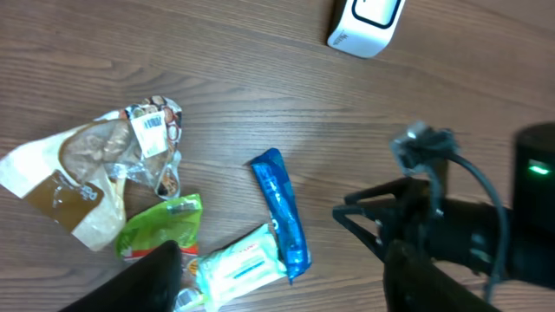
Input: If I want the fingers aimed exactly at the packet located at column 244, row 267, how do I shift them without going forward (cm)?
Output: 5.0 cm left, 24.8 cm down
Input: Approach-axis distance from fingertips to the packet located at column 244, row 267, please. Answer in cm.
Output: 22.2 cm
